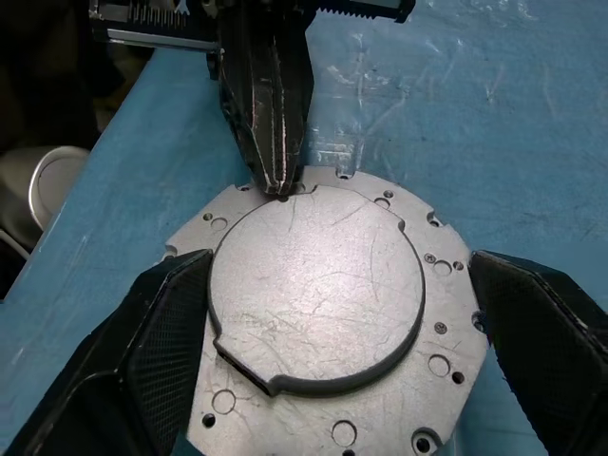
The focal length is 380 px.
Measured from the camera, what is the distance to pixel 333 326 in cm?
8.3

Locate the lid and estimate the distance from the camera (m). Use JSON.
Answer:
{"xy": [318, 304], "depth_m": 0.087}

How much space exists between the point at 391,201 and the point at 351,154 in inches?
3.44

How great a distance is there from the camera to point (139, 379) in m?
0.061

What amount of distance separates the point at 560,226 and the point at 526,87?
10.5cm

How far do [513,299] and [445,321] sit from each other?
0.64 inches

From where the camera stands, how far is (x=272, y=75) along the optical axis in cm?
12.3

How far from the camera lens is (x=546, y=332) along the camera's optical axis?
0.068m

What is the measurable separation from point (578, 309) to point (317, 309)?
0.050 m

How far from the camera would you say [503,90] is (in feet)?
0.758

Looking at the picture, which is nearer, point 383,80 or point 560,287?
point 560,287

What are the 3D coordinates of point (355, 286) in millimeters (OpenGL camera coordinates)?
(13, -14, -90)

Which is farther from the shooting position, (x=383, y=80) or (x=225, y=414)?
(x=383, y=80)

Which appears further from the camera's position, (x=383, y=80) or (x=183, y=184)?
(x=383, y=80)

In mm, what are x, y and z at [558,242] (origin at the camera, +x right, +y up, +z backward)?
(120, -7, -173)

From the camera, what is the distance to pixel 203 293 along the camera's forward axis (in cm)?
9.3

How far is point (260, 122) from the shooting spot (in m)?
0.115

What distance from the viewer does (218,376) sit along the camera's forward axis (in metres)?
0.082
